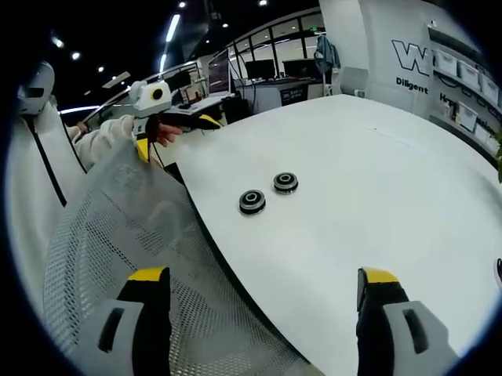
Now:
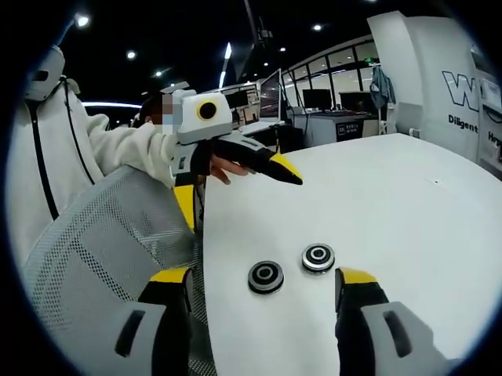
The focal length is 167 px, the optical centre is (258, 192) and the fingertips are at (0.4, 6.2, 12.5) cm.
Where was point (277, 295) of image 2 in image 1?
[263, 213]
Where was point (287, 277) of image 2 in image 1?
[266, 199]
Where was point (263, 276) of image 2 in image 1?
[250, 199]
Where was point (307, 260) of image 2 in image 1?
[278, 183]
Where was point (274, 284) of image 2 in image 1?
[259, 203]
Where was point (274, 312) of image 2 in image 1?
[264, 225]
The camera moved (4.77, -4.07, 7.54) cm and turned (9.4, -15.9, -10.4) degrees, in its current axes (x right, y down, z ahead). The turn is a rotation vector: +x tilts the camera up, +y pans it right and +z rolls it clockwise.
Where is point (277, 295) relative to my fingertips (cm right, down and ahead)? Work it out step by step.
Match in image 1: (263, 213)
Lens distortion: too large to triangulate
Depth ≈ 17.0 cm
Right of the camera ≈ 2.3 cm
Down from the camera ≈ 12.1 cm
Offset = (right, down, depth) − fingertips = (2.3, 12.1, 17.0) − (0.4, 6.2, 12.5) = (1.9, 5.9, 4.5) cm
If I closed now, would that point be between the fingertips? no
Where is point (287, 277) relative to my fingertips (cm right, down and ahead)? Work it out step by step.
Match in image 1: (266, 199)
Lens distortion: too large to triangulate
Depth ≈ 18.9 cm
Right of the camera ≈ 3.7 cm
Down from the camera ≈ 10.7 cm
Offset = (right, down, depth) − fingertips = (3.7, 10.7, 18.9) − (0.4, 6.2, 12.5) = (3.3, 4.5, 6.4) cm
If I closed now, would that point be between the fingertips? no
